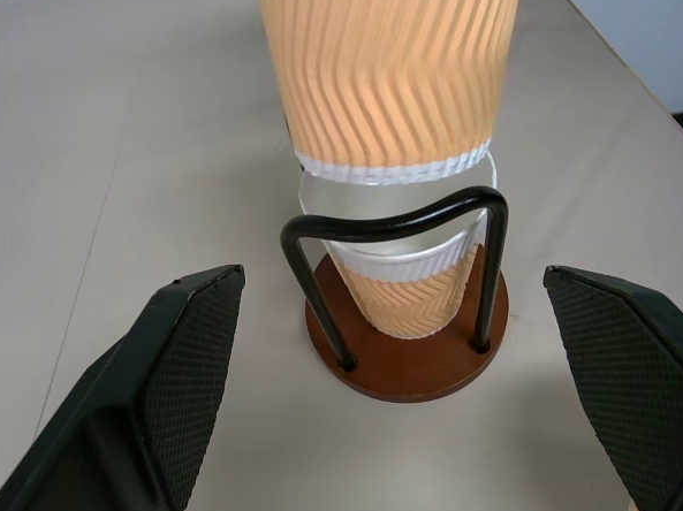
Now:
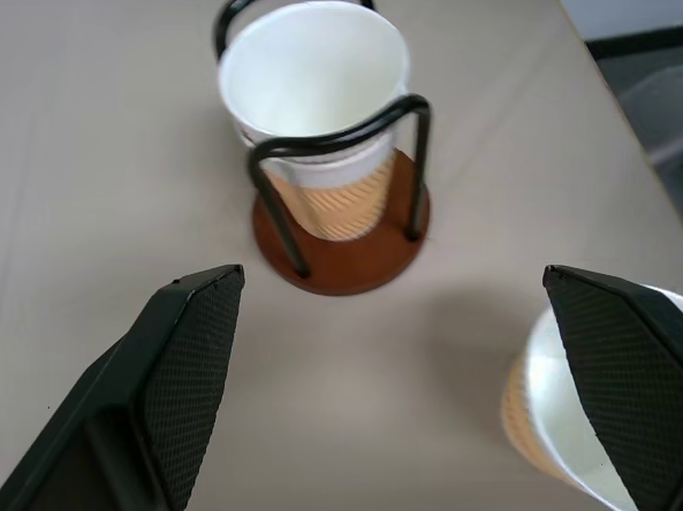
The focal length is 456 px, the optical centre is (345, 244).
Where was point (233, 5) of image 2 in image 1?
moved
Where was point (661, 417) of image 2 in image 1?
on the gripper
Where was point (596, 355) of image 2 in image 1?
on the gripper
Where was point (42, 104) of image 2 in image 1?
[107, 195]
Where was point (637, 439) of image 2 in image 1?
on the gripper
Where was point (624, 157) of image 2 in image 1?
out of view
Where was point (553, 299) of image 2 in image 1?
on the gripper
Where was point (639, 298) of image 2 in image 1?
on the gripper
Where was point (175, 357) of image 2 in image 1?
on the gripper
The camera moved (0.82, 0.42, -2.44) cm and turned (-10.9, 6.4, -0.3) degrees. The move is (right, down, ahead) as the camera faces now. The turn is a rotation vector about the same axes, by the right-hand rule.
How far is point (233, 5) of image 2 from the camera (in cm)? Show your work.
Same point in image 1: it moved, so can't triangulate
Depth by eye: about 18.6 cm
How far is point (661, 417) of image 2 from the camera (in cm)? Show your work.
Same point in image 1: it moves with the camera, so can't triangulate
Depth by eye: about 6.6 cm
